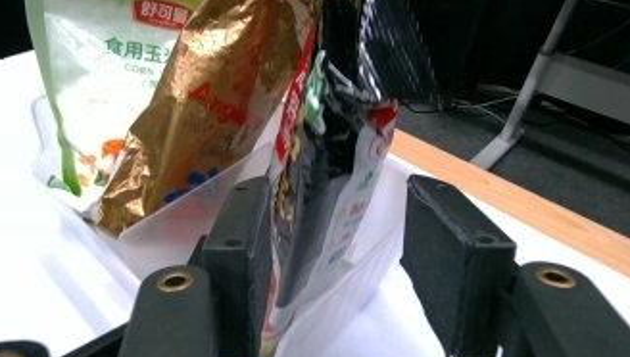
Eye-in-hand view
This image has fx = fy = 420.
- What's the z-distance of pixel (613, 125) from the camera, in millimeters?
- The depth is 1767 millimeters.
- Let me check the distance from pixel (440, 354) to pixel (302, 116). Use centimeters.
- Approximately 20.6 centimeters.
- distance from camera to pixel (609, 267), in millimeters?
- I'd say 324 millimeters.
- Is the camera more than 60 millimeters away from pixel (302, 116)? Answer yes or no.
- Yes.
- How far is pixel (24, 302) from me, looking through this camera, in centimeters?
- Somewhere near 25.3 centimeters.
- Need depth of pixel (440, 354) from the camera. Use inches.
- About 10.1 inches.
